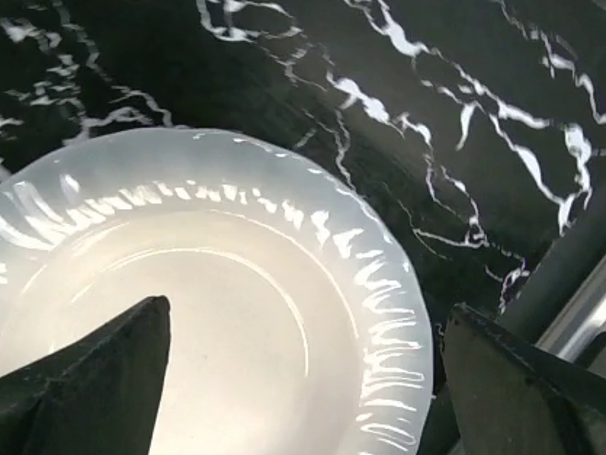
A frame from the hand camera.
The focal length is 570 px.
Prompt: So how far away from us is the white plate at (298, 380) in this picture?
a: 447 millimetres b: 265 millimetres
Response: b

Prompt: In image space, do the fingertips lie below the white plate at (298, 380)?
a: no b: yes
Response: a

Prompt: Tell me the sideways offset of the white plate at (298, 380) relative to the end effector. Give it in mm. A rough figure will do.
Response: 3 millimetres left.

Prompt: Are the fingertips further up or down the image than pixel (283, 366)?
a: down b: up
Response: b

